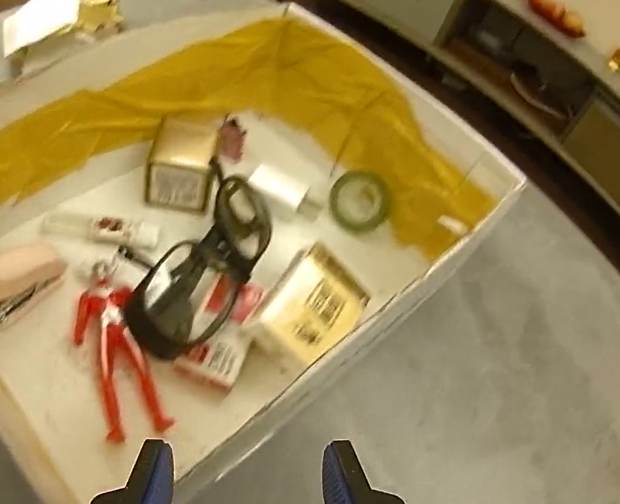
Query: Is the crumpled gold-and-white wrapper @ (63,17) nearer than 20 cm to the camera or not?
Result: Nope.
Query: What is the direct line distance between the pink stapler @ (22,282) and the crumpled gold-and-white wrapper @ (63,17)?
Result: 28.4 cm.
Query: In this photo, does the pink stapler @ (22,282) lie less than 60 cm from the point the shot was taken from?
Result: Yep.
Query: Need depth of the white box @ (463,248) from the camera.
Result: 22.7 cm.
